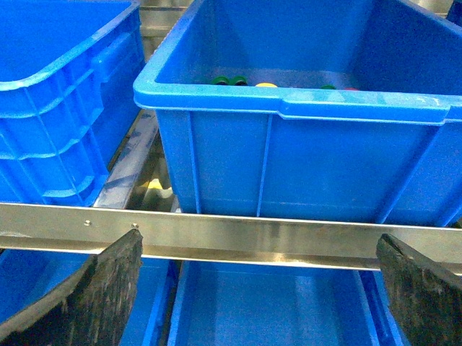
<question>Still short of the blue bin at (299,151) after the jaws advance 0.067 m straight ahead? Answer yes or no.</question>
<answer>yes</answer>
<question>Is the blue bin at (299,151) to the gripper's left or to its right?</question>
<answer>right</answer>
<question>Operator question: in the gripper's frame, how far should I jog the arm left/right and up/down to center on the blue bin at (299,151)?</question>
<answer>right 0.050 m; down 0.035 m</answer>
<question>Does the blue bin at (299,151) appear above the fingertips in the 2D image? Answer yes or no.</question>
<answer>yes</answer>
